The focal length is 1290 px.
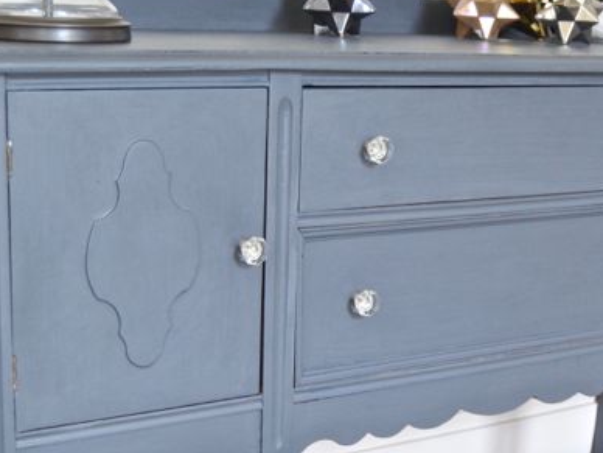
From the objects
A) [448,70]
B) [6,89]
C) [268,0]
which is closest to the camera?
[6,89]

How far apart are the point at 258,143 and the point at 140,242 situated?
0.65 feet

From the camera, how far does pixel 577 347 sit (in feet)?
6.74

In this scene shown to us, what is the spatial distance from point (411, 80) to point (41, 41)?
50cm

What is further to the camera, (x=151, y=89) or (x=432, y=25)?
(x=432, y=25)

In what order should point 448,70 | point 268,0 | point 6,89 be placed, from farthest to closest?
point 268,0 > point 448,70 > point 6,89

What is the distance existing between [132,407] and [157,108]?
0.38 meters

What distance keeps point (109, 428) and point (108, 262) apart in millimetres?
218

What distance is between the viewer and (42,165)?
60.1 inches

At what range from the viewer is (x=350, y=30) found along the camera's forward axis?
214 centimetres

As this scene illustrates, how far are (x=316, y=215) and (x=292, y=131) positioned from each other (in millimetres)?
119

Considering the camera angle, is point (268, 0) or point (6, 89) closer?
point (6, 89)

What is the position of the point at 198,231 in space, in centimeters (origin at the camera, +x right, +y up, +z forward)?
(-13, -1, 165)

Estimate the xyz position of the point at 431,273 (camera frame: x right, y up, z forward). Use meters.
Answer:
(0.19, -0.07, 1.86)

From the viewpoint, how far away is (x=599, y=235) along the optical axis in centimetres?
202

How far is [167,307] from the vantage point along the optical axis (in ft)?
5.39

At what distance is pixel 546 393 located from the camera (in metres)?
2.05

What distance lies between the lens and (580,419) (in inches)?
111

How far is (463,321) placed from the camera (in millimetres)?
1913

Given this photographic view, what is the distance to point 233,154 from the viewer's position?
5.42ft

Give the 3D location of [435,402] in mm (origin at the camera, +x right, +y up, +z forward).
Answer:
(202, -264, 1931)

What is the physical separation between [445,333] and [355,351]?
16 centimetres
